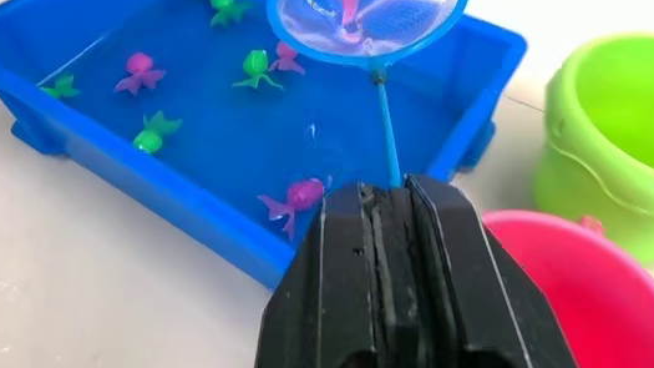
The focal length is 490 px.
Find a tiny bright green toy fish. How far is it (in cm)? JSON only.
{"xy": [228, 9], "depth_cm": 39.2}
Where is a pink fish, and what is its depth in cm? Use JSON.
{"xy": [145, 75], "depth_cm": 34.5}
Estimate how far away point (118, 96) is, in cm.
33.6
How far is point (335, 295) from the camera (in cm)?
6.0
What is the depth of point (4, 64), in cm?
31.4
